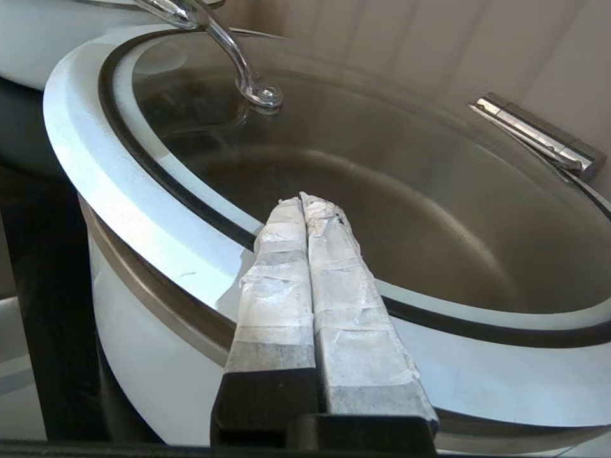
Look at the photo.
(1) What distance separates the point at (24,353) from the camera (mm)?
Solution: 217 mm.
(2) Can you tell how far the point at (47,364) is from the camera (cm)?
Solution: 21.7 cm.
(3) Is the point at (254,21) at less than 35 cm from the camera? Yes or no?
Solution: No.
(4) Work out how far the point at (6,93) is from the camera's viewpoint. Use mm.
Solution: 422 mm.
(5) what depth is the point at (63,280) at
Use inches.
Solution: 10.3 in.
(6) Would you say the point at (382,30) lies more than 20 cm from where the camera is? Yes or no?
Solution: Yes.
